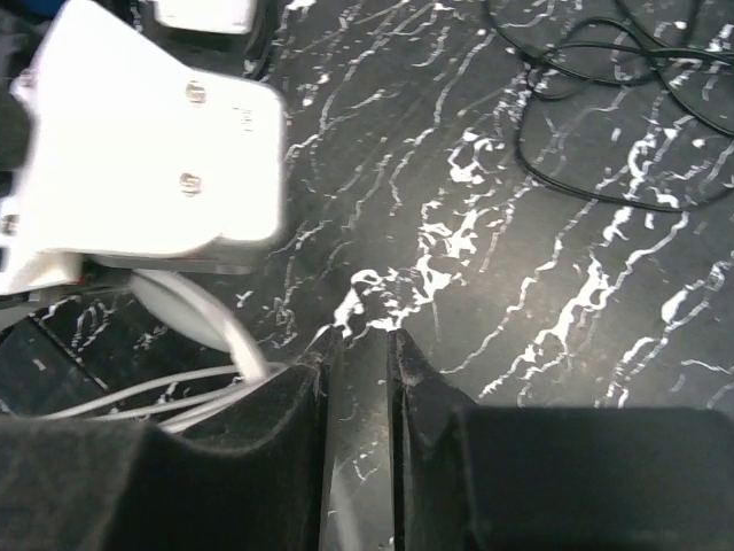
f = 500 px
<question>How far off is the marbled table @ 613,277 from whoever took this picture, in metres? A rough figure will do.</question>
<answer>0.36 metres.</answer>
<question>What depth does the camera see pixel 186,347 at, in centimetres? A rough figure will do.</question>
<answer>40 centimetres.</answer>
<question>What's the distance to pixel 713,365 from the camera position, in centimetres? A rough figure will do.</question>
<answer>34 centimetres.</answer>
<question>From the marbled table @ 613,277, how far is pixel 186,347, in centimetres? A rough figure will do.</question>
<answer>33 centimetres.</answer>
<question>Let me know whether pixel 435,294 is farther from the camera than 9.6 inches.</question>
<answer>Yes.</answer>
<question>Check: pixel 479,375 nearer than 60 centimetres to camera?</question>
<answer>Yes.</answer>
